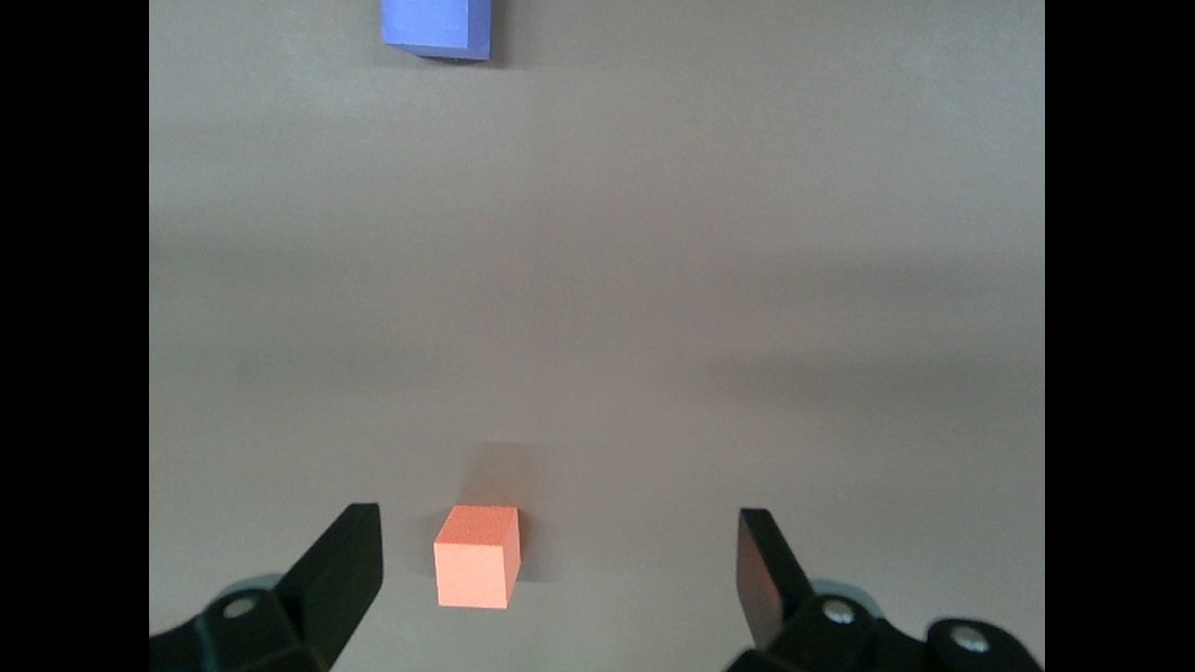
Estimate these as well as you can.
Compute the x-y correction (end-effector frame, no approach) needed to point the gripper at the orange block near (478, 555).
Left: 3.7in and down: 7.8in.

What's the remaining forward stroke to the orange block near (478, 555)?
~12.9in.

